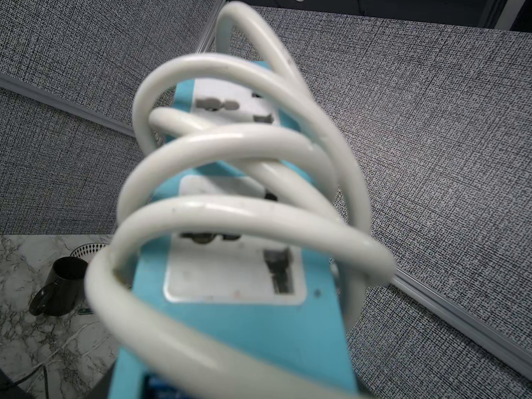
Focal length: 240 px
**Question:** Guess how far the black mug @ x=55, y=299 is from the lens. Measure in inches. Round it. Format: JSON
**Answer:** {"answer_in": 22}

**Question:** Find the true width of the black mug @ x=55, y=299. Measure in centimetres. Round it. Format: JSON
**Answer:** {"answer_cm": 8}

